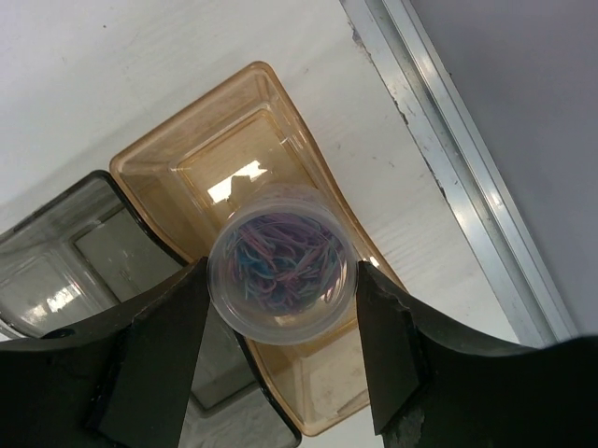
### Which of the two, point (371,113) or point (270,77), is further from the camera?
[A] point (270,77)
[B] point (371,113)
B

### If I drew a straight line from point (441,91) to point (270,77), how long would it be?
[A] 0.068 m
[B] 0.137 m
B

### Where along the depth axis is point (68,168), counting from the camera?
[A] 0.647 m
[B] 0.371 m
[C] 1.128 m
[D] 0.213 m
D

### Estimate depth: point (441,91).
[A] 0.339 m
[B] 0.235 m
B

